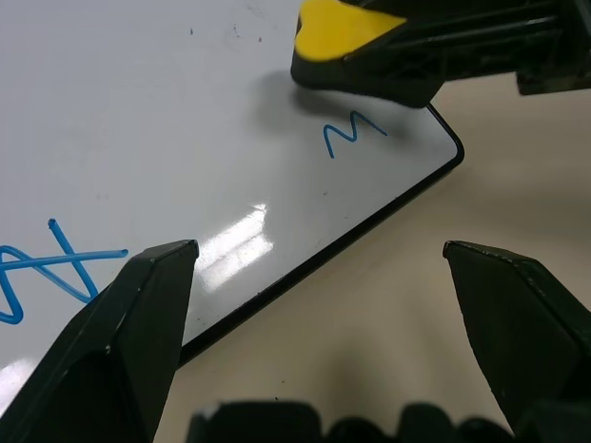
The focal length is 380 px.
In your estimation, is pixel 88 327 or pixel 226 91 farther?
pixel 226 91

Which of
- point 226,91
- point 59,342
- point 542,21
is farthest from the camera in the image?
point 226,91

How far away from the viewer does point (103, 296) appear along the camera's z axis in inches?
2.69

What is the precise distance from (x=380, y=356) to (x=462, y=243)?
64 mm

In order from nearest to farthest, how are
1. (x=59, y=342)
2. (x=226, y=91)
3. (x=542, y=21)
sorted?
(x=59, y=342)
(x=542, y=21)
(x=226, y=91)

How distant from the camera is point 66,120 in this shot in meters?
0.141

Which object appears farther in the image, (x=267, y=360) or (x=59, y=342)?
(x=267, y=360)

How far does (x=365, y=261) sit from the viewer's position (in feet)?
0.551

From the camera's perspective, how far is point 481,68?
13.5cm

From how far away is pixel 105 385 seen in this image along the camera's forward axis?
0.199ft

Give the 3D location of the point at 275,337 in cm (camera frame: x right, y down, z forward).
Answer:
(-0.7, 4.3, 14.1)

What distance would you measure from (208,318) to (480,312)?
0.286 feet

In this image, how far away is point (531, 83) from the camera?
0.471 ft

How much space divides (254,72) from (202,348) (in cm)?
13.0

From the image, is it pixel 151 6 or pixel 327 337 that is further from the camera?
pixel 151 6

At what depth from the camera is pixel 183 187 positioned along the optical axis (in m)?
0.148

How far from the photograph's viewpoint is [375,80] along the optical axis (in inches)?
6.03

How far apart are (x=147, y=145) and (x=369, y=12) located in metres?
0.107

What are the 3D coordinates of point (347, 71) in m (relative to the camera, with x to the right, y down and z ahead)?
(0.021, -0.061, 0.152)

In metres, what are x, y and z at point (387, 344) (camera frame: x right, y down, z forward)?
(0.036, 0.048, 0.146)

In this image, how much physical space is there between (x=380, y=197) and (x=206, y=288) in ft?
0.312

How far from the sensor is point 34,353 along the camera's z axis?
111 mm

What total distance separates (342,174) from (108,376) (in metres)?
0.140
